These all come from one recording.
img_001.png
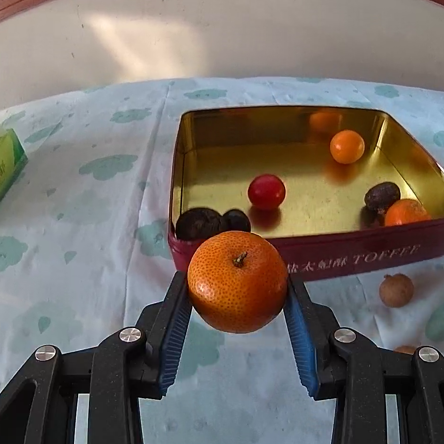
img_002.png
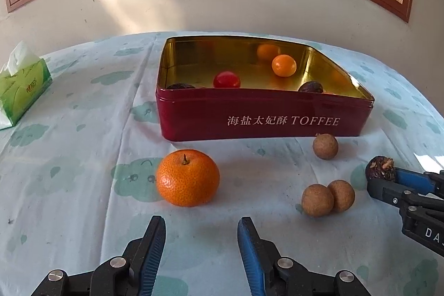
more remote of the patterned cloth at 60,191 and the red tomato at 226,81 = red tomato
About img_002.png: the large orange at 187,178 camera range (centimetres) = 13
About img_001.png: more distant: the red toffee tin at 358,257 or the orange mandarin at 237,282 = red toffee tin
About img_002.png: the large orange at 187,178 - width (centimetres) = 4
